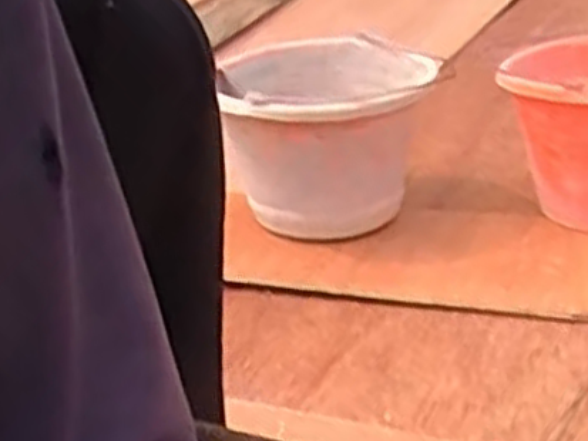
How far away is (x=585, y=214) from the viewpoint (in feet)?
3.283

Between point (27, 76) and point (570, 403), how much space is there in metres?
0.600

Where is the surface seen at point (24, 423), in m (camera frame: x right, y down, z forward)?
(-0.074, 0.056, 0.269)

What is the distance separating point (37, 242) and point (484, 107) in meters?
1.209

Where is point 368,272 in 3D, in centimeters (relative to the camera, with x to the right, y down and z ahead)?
(7.7, 5.4, 98.9)

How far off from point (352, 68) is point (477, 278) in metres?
0.346

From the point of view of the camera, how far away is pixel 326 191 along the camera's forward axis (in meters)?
1.033

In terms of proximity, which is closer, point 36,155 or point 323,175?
point 36,155

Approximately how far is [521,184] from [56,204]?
0.979 meters

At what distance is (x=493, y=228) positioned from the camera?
1.052m

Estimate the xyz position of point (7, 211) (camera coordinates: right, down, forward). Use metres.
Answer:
(-0.074, -0.002, 0.253)

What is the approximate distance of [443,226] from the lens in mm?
1075

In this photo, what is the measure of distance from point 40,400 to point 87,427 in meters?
0.020

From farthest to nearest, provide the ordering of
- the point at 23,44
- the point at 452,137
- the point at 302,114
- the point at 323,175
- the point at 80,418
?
the point at 452,137 → the point at 323,175 → the point at 302,114 → the point at 80,418 → the point at 23,44

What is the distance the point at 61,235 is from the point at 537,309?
0.684 m

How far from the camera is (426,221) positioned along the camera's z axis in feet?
3.577

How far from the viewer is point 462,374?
32.18 inches

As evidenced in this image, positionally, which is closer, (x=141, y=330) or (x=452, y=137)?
(x=141, y=330)

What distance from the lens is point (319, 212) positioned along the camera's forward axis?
103.6cm

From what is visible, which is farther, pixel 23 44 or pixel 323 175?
pixel 323 175

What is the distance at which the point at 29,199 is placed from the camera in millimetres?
255

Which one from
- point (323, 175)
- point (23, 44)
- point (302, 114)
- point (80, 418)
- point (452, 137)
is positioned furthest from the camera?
point (452, 137)

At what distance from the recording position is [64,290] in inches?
10.61
